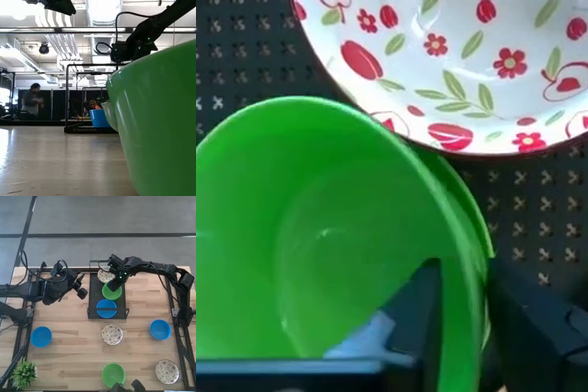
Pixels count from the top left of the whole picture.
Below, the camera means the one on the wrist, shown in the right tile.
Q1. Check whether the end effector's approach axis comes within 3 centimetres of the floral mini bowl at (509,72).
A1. no

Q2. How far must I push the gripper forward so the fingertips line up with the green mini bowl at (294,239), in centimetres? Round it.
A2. about 5 centimetres

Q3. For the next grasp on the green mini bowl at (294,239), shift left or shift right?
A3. left

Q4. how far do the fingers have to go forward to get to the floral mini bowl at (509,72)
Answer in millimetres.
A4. about 63 millimetres

